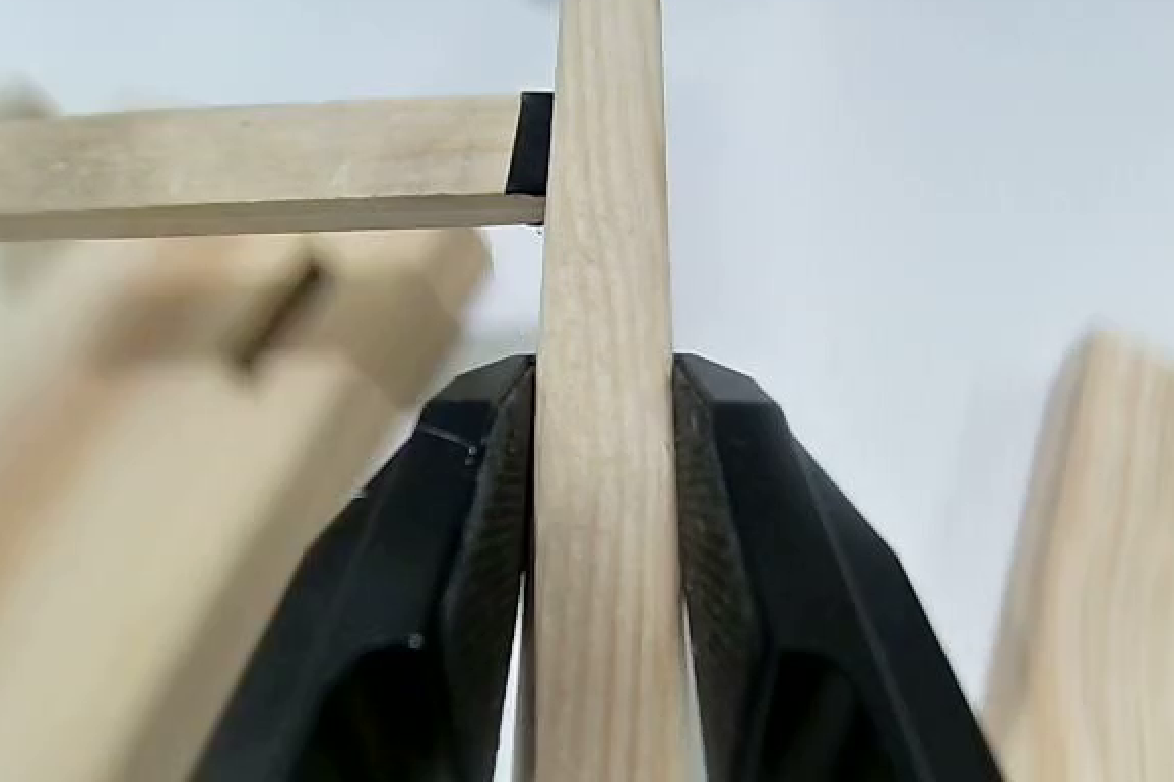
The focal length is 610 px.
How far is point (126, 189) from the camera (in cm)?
12.0
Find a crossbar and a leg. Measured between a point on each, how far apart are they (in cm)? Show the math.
Crossbar: at (244, 167), depth ≈ 11.8 cm
Leg: at (606, 110), depth ≈ 10.9 cm
Offset in the image plane ≈ 7.0 cm
Depth offset = 11.8 - 10.9 = 0.9 cm
Total distance = √(offset in the image plane² + depth offset²) = √(7.0² + 0.9²) = 7.1 cm
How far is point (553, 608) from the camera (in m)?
0.077
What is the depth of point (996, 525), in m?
0.141
